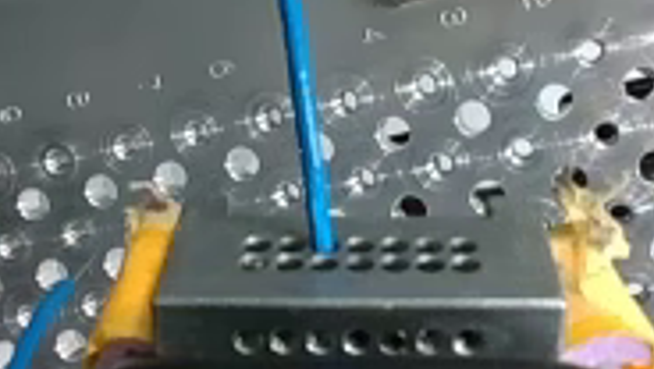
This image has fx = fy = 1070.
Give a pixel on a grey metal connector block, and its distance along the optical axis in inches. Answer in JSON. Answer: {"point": [353, 314], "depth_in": 4}
